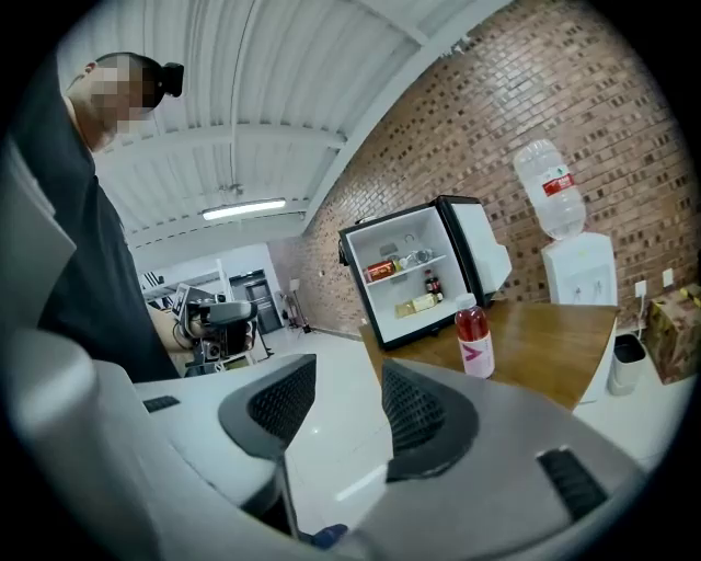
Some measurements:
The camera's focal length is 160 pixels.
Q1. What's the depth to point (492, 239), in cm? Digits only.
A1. 67.7

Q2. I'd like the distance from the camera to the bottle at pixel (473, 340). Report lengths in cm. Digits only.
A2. 27.8

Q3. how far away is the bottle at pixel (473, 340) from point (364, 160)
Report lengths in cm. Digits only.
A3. 210.3

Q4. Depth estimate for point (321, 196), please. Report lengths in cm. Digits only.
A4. 269.5

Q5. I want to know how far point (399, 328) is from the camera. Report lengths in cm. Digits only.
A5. 65.5

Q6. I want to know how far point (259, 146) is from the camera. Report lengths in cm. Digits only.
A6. 162.3

